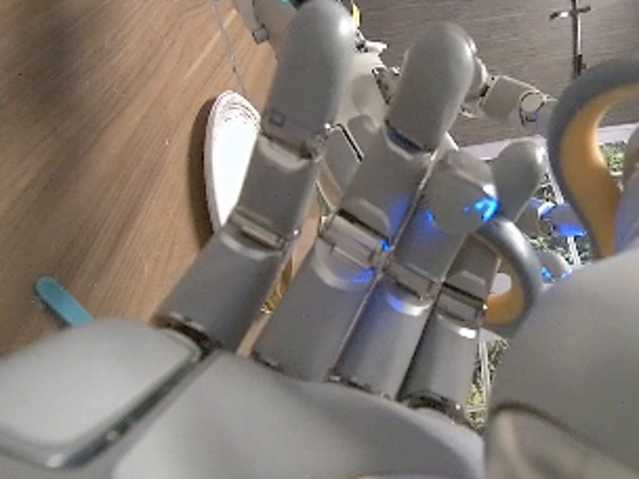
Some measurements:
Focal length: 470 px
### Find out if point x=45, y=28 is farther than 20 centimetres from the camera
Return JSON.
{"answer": true}

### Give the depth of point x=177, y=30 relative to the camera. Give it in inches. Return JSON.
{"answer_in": 22.5}

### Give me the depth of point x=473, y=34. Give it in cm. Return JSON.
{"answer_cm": 191.3}

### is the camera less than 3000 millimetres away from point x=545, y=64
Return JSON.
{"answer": true}

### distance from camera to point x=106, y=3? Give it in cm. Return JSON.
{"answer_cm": 45.3}

